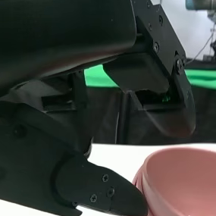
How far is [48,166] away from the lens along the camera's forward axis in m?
0.100

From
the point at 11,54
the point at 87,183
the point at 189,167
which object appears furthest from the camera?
the point at 189,167

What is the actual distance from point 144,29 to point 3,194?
72 millimetres

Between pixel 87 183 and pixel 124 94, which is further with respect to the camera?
pixel 124 94

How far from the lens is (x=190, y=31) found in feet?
6.394

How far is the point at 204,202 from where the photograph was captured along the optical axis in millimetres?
214

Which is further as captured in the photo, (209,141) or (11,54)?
(209,141)

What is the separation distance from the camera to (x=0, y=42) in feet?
0.206

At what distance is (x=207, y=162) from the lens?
0.726ft

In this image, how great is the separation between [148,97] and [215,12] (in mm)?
1155

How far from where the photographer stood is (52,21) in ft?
0.227

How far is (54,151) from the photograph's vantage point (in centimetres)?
10.1

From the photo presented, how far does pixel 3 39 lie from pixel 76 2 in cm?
2.0

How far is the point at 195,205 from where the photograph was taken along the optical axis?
0.704 feet

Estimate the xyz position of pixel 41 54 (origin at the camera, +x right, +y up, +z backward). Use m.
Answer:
(-0.014, 0.012, -0.069)

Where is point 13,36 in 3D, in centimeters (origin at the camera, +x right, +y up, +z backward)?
(-1.9, 1.4, -6.4)

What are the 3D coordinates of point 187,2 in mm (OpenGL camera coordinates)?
(314, 416, -1177)

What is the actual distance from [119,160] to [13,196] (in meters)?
0.369

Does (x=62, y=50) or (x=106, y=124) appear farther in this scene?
(x=106, y=124)

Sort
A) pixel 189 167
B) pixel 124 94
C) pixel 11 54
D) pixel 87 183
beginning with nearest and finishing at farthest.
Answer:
1. pixel 11 54
2. pixel 87 183
3. pixel 189 167
4. pixel 124 94

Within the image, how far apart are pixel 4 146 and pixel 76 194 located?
0.032 m

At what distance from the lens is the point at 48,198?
0.101m

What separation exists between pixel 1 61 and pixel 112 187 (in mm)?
75
